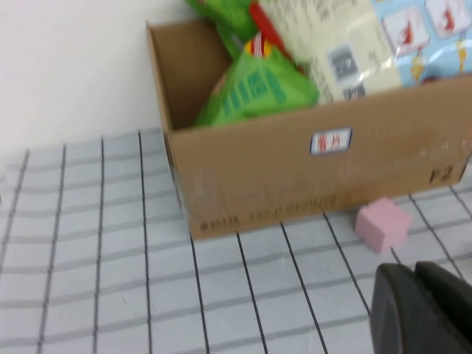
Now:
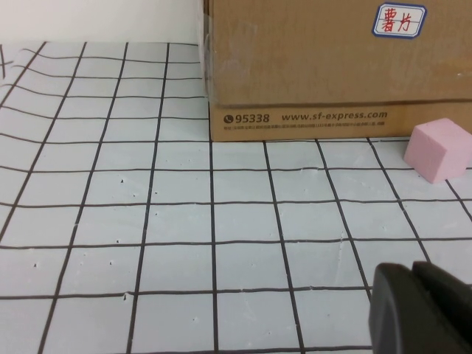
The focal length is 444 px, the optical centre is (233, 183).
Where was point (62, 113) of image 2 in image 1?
[60, 234]
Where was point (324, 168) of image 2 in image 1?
[290, 253]
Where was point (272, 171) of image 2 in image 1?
[247, 263]
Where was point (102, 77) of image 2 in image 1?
[87, 185]
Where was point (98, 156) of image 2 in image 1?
[99, 278]
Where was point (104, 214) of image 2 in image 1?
[115, 338]
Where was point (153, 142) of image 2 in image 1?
[144, 253]
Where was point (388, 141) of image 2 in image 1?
[340, 215]
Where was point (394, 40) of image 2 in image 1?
[330, 154]
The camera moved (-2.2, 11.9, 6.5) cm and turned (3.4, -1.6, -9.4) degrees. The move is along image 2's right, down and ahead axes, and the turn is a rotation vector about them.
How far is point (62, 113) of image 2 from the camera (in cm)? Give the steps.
Same point in image 1: (60, 234)
Lens distortion: small
Without the rotation = (60, 234) rotated by (-3.4, 1.6, 9.4) degrees = (65, 232)
Disparity in y = 232 - 113 = 119 px
Pixels from centre = 232 - 183 = 49 px
Depth = (focal length × move down - pixels from centre × move ahead) / disparity = (444 × 11.9 - 49 × 6.5) / 119 = (5283.6 - 318.5) / 119 = 4965.1 / 119 = 41.7 cm
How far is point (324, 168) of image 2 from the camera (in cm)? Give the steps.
Same point in image 1: (290, 253)
Lens distortion: small
Without the rotation = (290, 253) rotated by (-3.4, 1.6, 9.4) degrees = (289, 290)
Disparity in y = 290 - 168 = 122 px
Pixels from centre = 290 - 183 = 107 px
Depth = (focal length × move down - pixels from centre × move ahead) / disparity = (444 × 11.9 - 107 × 6.5) / 122 = (5283.6 - 695.5) / 122 = 4588.1 / 122 = 37.6 cm
